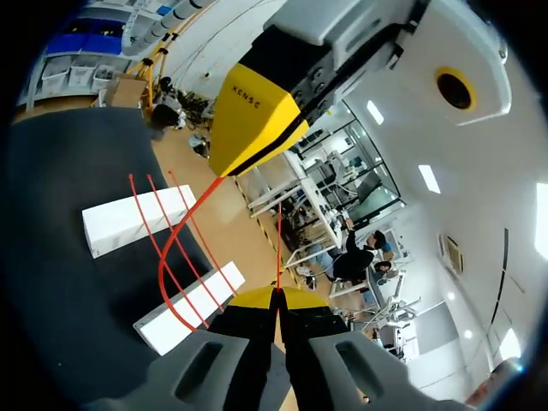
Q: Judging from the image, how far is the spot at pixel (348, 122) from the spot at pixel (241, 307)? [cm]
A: 594.9 centimetres
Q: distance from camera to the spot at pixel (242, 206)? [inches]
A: 80.5 inches
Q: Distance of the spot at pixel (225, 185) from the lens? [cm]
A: 197.0 centimetres
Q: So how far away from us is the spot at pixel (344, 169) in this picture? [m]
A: 2.711 metres
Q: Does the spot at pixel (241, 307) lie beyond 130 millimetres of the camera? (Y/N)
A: N
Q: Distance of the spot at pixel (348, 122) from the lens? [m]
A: 4.878 metres
